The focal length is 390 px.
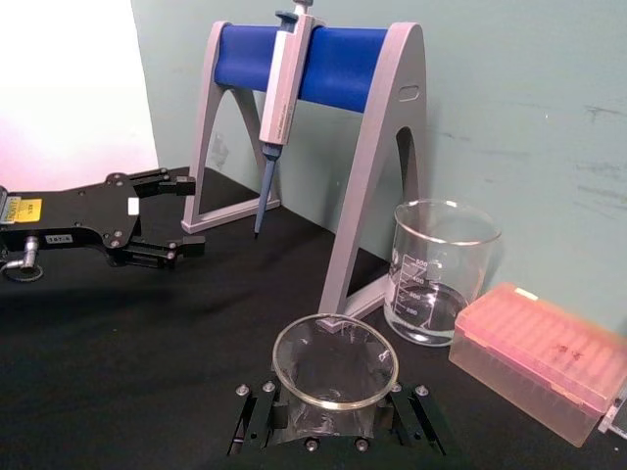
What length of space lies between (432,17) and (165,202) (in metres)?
0.48

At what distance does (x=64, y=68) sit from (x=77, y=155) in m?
0.20

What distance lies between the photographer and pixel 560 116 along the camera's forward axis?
311mm

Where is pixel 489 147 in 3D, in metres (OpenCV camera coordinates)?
(0.169, -0.083, 0.363)

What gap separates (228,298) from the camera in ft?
1.38

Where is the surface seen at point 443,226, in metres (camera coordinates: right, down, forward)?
(0.133, -0.009, 0.387)

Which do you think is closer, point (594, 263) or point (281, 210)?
point (594, 263)

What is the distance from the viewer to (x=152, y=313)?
0.39 meters

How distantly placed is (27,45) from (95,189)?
0.71 metres

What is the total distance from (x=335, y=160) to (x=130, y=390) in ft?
1.19

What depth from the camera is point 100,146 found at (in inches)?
37.39

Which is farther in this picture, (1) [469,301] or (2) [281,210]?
(2) [281,210]

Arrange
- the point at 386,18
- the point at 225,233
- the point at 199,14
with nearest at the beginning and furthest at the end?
the point at 386,18
the point at 225,233
the point at 199,14

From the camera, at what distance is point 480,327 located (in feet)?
1.05

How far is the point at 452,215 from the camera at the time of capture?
1.252ft

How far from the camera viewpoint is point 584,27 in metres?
0.28

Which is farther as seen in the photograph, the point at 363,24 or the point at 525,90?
the point at 363,24

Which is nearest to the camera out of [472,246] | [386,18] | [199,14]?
[472,246]

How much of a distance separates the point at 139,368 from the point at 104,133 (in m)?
0.80

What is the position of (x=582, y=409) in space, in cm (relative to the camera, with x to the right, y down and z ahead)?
(19.1, 12.3, 26.9)

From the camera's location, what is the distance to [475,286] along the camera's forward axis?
0.35 meters

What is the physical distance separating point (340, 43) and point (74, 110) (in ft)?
2.61

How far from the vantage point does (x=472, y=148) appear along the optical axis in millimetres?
376
